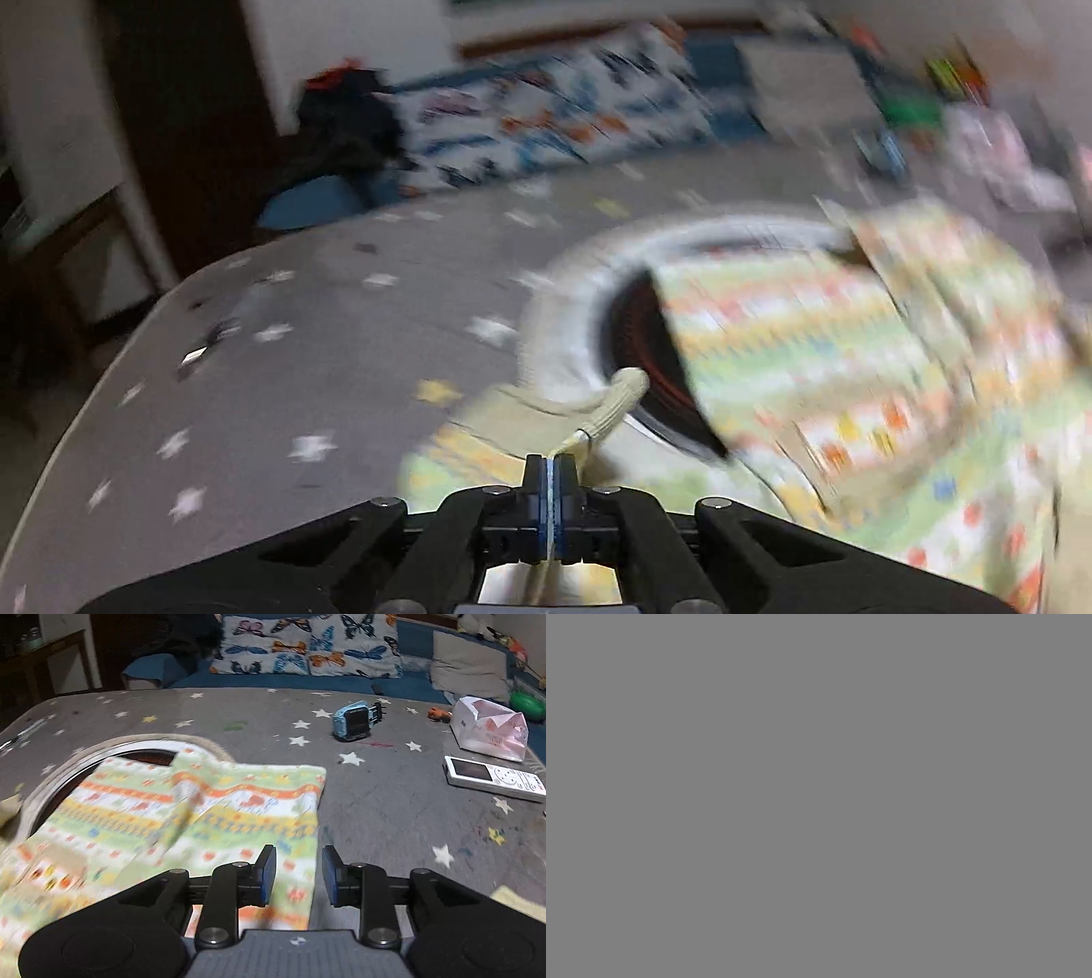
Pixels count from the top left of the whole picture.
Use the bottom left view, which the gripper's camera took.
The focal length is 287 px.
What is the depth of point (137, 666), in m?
1.255
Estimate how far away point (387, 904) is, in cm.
6.9
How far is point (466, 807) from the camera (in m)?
0.276
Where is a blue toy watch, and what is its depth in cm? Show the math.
Position in the image: (354, 726)
Edges: (351, 704), (363, 738)
Span in pixels = √((363 − 351)² + (738 − 704)²) = 36 px
Physical span ≈ 4.9 cm
Depth = focal length × physical span ÷ span in pixels = 287 × 4.9 ÷ 36 = 39.1 cm
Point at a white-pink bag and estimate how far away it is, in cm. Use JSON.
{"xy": [491, 730], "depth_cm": 34.6}
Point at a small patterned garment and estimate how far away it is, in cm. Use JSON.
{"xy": [206, 813], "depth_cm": 26.2}
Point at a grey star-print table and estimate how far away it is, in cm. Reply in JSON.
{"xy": [394, 793], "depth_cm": 29.4}
